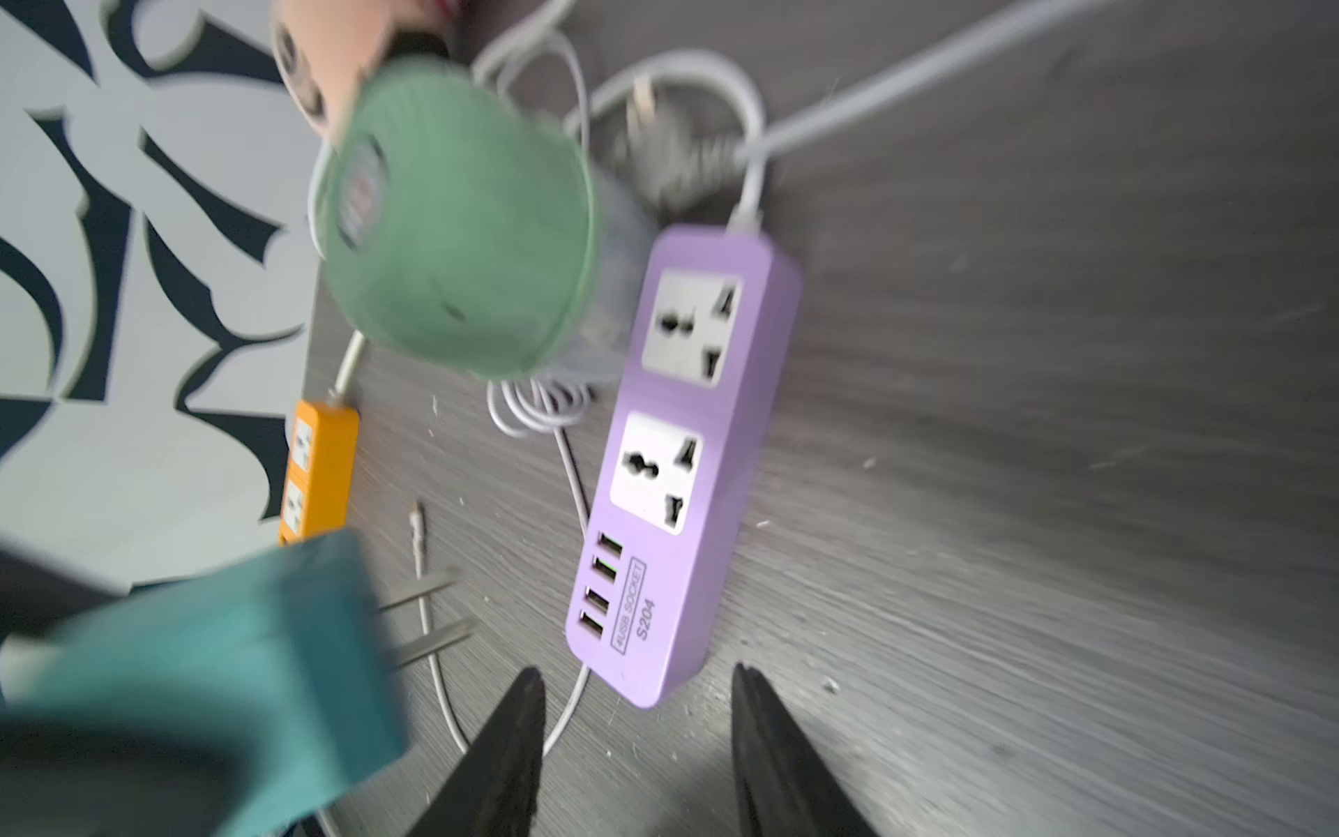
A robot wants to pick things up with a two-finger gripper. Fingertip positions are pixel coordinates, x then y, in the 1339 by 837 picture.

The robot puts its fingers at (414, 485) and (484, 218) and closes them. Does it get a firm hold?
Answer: No

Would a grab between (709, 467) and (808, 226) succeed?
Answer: No

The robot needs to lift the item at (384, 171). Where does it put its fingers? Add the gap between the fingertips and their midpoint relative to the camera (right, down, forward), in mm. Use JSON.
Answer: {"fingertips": [[474, 385], [520, 85]], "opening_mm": 87, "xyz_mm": [-46, -54, 147]}

